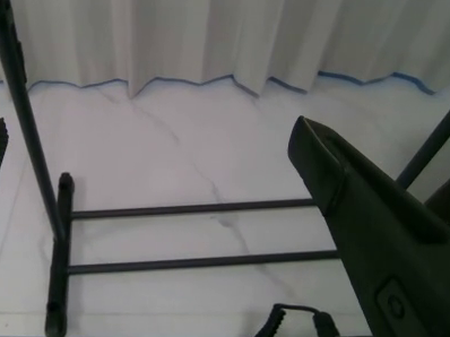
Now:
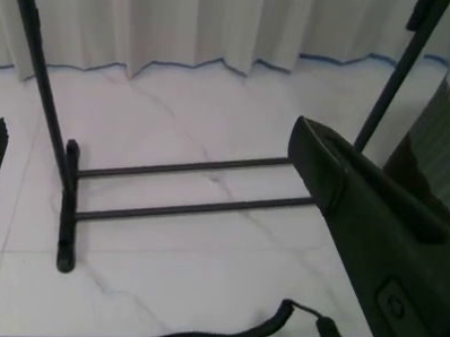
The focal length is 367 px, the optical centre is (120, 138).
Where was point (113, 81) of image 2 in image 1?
[113, 101]
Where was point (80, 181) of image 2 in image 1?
[74, 224]
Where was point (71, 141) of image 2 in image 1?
[65, 175]
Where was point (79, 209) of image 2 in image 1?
[72, 261]
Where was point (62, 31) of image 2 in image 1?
[56, 44]
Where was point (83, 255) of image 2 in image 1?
[75, 318]
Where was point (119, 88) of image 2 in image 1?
[118, 109]
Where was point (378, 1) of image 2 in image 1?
[407, 16]
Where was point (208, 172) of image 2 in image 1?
[219, 214]
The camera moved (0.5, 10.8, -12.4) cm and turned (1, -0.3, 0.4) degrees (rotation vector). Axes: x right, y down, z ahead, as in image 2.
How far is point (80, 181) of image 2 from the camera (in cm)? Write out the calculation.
Same point in image 1: (74, 224)
Lens distortion: small
Corrected for the turn = (74, 224) rotated by (-1, 0.3, -0.4) degrees = (76, 231)
Shift in y = 231 − 181 = 50 px
Pixels from centre = 231 − 138 = 93 px
Depth = (focal length × move down − pixels from centre × move ahead) / shift = (367 × 10.8 − 93 × (-12.4)) / 50 = (3963.6 − (-1153.2)) / 50 = 5116.8 / 50 = 102.3 cm
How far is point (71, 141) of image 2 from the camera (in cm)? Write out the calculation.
Same point in image 1: (65, 175)
Lens distortion: small
Corrected for the turn = (65, 175) rotated by (-1, 0.3, -0.4) degrees = (67, 182)
Shift in y = 182 − 141 = 41 px
Pixels from centre = 182 − 138 = 44 px
Depth = (focal length × move down − pixels from centre × move ahead) / shift = (367 × 10.8 − 44 × (-12.4)) / 41 = (3963.6 − (-545.6)) / 41 = 4509.2 / 41 = 110.0 cm
